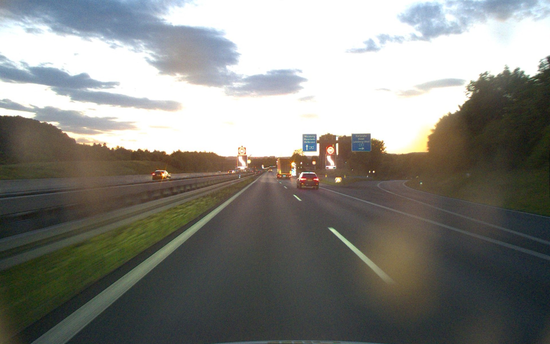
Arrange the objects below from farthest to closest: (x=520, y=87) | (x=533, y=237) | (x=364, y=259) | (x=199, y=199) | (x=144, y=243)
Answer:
(x=520, y=87) → (x=199, y=199) → (x=533, y=237) → (x=144, y=243) → (x=364, y=259)

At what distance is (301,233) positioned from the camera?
1143cm

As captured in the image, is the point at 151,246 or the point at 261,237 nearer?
the point at 151,246

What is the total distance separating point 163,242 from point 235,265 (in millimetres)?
2771

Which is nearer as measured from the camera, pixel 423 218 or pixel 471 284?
pixel 471 284

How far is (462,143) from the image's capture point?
5395 centimetres

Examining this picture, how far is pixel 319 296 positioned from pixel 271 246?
3.81 meters

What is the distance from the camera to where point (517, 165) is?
38.5 metres

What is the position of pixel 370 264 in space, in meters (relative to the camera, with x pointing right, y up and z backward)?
(1.50, -1.51, -7.65)

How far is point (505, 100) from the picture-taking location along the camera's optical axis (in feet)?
164

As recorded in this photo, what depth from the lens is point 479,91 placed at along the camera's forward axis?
5297 cm

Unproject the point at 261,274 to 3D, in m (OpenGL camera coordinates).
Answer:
(-0.28, -1.50, -6.92)

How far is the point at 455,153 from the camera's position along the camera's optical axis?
5582 centimetres

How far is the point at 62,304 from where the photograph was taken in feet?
17.4

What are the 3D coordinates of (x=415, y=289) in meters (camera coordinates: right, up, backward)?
(1.78, -1.51, -6.07)

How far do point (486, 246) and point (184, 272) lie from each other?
6370 mm

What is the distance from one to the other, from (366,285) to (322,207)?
13.4m

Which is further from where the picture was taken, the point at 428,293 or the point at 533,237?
the point at 533,237

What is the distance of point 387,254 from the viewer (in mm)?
8633

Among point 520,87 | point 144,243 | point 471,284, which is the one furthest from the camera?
point 520,87

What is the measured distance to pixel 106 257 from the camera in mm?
7609

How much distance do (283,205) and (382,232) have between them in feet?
29.6

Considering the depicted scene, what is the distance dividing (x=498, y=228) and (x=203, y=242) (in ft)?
28.2
